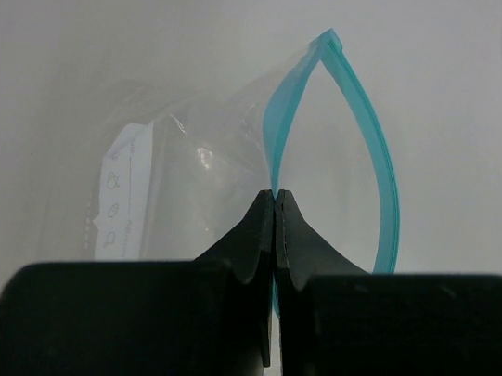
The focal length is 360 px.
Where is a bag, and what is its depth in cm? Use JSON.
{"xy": [186, 162], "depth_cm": 34.3}
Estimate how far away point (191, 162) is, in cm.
34.3
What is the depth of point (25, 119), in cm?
34.3
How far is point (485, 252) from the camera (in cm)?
34.9
